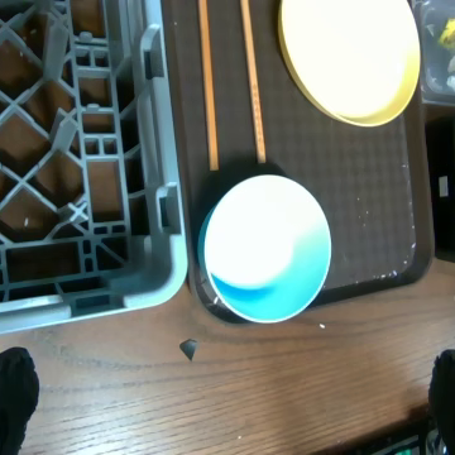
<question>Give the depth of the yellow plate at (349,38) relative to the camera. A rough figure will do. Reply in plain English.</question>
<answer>The range from the camera to the yellow plate at (349,38) is 0.44 meters.</answer>
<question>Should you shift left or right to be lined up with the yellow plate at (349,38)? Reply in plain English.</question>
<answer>Relative to the gripper, the yellow plate at (349,38) is on the right.</answer>
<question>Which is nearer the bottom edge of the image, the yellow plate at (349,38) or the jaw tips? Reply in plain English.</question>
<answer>The jaw tips are nearer the bottom of the image than the yellow plate at (349,38).</answer>
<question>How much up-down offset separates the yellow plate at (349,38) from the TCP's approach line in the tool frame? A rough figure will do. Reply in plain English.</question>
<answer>The up/down move of the end effector in its own frame that lines it up with the yellow plate at (349,38) is 0.06 meters up.</answer>
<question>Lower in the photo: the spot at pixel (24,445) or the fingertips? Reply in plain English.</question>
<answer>The spot at pixel (24,445) is lower in the photo.</answer>
